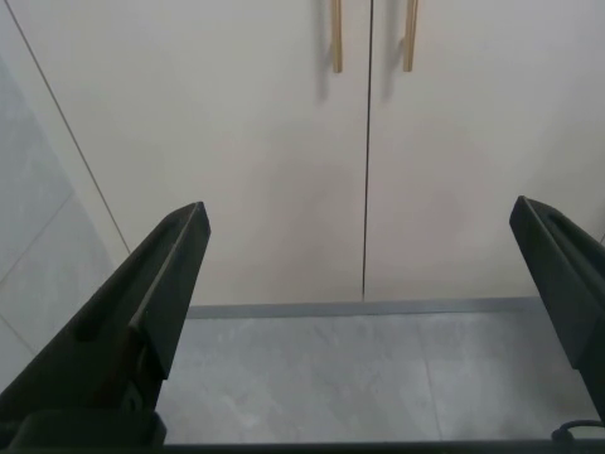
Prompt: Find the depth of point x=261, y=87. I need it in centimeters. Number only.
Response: 49.9

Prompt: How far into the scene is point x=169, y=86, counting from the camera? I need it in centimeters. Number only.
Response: 50.2

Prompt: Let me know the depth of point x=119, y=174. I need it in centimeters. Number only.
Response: 59.0

